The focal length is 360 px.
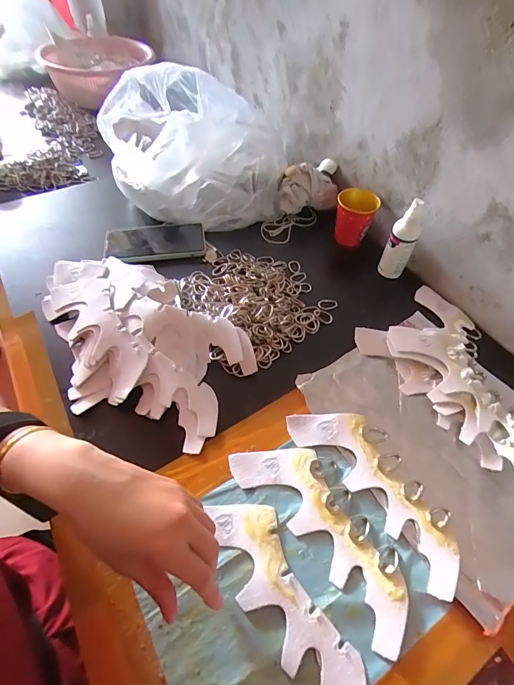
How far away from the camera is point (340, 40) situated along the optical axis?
556 millimetres

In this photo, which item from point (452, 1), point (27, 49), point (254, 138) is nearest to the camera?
point (452, 1)

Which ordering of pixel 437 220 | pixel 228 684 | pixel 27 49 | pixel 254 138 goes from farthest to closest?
pixel 27 49, pixel 254 138, pixel 437 220, pixel 228 684

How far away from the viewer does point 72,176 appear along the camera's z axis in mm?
723

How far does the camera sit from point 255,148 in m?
0.62

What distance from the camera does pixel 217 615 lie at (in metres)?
0.33

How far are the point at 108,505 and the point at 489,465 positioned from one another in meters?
0.40

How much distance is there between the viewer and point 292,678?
301 millimetres

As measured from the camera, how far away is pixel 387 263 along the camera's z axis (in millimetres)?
574

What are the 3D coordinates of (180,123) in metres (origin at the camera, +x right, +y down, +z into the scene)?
(-0.111, -0.320, 0.534)

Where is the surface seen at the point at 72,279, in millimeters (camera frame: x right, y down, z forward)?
(-267, -92, 527)

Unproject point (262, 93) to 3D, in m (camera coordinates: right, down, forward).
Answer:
(0.012, -0.541, 0.794)

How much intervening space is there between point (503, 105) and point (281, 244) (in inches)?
13.63

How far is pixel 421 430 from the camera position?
1.437 feet

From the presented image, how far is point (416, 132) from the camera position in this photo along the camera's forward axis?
0.51m

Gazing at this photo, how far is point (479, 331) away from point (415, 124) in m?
0.31

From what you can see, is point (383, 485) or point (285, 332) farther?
point (285, 332)

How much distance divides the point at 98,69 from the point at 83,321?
68.8 centimetres

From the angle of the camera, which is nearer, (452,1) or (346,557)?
(346,557)

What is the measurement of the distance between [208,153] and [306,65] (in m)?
0.24

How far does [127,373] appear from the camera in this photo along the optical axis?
1.448ft

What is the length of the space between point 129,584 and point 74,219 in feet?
1.92

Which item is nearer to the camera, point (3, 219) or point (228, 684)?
point (228, 684)
